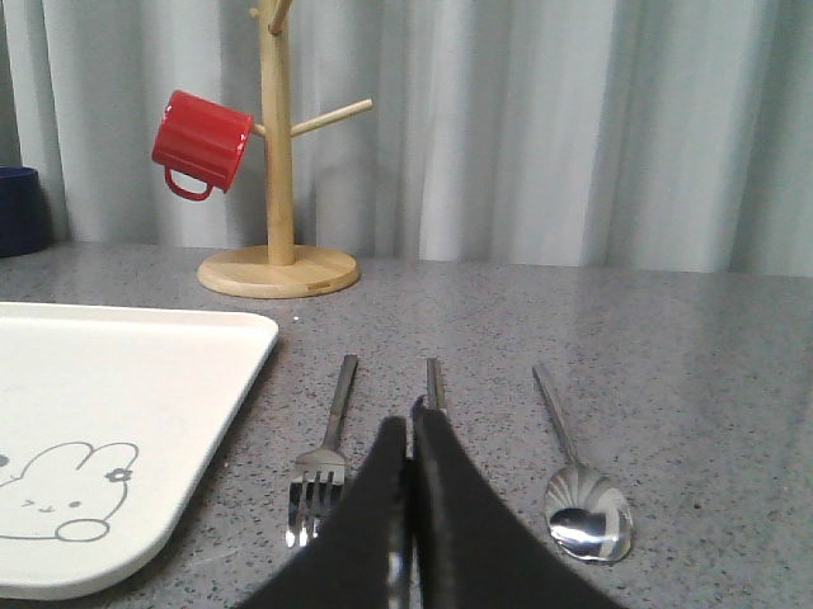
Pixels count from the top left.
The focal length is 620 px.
> Is the spoon at (574, 480) placed to the right of the hand?
Yes.
> is the chopsticks at (432, 382) left or right of the spoon at (574, 480) in this picture?
Left.
> Compared to the chopsticks at (432, 382), which way vertically is the spoon at (574, 480) in the image, down or up?
Down.
> Is the fork at (327, 458) situated within 97 millimetres of the tips of the gripper's fingers, straight-line?
No.
